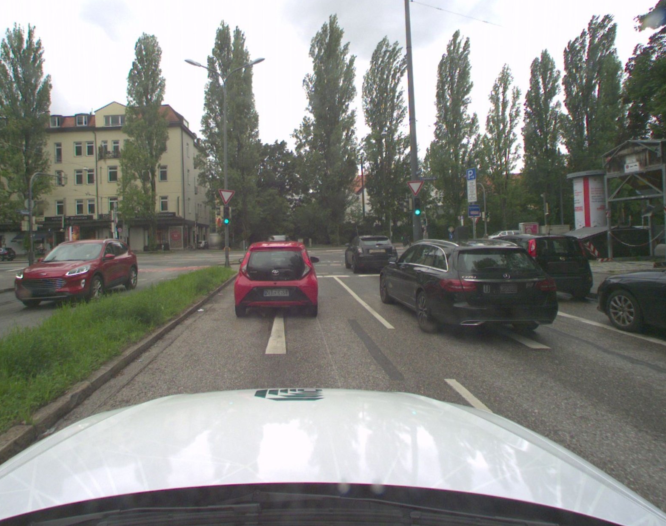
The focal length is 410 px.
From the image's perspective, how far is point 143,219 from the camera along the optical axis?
4982cm

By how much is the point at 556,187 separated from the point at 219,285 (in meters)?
67.9

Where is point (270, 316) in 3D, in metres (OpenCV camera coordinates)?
(-1.23, 1.00, 7.85)

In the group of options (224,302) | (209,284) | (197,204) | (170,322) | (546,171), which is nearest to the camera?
(170,322)

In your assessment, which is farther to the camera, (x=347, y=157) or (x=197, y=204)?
(x=197, y=204)

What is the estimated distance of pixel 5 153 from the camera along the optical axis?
4463cm

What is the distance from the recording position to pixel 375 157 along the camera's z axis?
2169 inches

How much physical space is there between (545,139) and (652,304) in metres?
61.2

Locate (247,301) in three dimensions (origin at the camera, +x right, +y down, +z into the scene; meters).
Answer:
(-1.61, 0.70, 7.49)

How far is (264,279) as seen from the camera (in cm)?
758

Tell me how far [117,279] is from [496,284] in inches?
396

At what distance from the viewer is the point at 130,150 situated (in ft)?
149

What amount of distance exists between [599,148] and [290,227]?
1703 inches

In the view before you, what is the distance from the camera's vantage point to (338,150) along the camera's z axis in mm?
46685

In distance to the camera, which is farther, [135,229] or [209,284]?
[135,229]

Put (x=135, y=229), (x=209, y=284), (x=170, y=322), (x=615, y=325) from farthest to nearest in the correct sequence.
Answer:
(x=135, y=229) > (x=209, y=284) > (x=615, y=325) > (x=170, y=322)

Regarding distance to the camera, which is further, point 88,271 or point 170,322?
point 88,271

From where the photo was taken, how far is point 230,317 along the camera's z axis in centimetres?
776

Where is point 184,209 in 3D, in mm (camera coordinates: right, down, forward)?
(-21665, -7555, 57279)

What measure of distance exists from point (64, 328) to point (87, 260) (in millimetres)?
5820

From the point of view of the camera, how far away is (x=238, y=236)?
5709 centimetres

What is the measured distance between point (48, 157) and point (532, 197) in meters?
70.3

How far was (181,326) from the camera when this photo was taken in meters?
6.86
